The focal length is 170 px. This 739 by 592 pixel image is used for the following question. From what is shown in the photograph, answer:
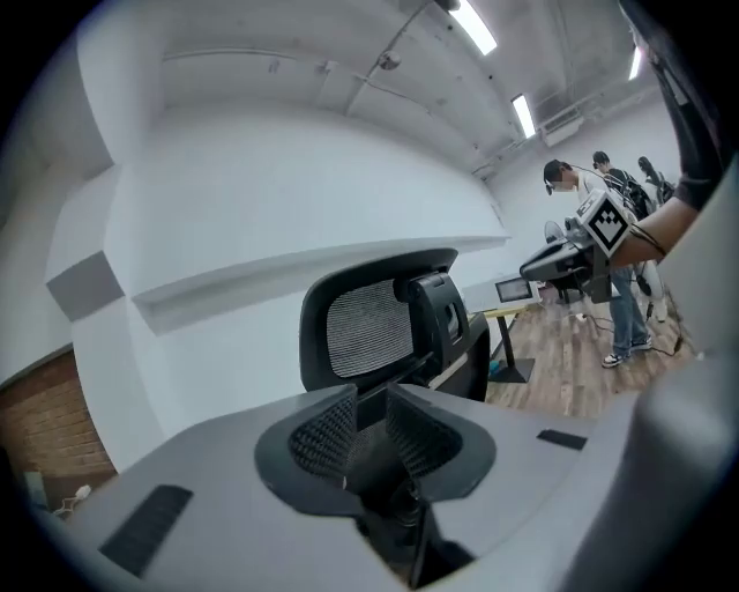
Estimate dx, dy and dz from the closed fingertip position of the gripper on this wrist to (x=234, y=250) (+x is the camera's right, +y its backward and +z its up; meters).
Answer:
(-0.623, -0.552, 0.265)

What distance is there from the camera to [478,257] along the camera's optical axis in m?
2.12

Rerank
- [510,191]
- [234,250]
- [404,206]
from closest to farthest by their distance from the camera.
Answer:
[234,250] → [404,206] → [510,191]

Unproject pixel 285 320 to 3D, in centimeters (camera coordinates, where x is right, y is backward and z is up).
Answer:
(-45.0, -86.9, -12.8)

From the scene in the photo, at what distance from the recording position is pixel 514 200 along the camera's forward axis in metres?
3.12

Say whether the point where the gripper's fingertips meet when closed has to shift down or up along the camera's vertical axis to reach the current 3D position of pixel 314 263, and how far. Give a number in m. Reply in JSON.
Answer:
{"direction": "up", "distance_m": 0.256}

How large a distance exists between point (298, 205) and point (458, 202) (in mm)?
2101

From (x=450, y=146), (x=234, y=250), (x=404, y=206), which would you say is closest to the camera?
(x=234, y=250)

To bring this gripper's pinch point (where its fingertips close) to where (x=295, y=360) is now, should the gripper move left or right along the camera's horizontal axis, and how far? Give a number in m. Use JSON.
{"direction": "left", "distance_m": 0.404}

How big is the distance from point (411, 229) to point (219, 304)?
1.37 m

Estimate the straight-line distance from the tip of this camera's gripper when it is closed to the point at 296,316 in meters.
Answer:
0.90

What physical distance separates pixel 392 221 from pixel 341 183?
1.489ft

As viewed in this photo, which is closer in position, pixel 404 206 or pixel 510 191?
pixel 404 206

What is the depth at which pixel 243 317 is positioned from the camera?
76.1 cm

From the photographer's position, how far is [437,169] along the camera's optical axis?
79.76 inches

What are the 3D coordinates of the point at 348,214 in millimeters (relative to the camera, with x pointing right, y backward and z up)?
(-141, -1034, 519)

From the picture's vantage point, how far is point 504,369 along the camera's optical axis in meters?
1.46

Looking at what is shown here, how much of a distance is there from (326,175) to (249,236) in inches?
26.84

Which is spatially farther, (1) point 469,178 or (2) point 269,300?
(1) point 469,178

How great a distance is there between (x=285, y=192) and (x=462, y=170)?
3.48 meters

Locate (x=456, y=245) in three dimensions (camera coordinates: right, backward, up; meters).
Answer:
(1.001, -1.864, 0.594)

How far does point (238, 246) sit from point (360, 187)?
0.92m

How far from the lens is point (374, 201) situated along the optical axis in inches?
46.93

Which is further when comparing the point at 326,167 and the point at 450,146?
the point at 450,146

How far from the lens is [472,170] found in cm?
309.5

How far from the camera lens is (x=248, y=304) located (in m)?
0.79

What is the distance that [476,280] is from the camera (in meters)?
1.92
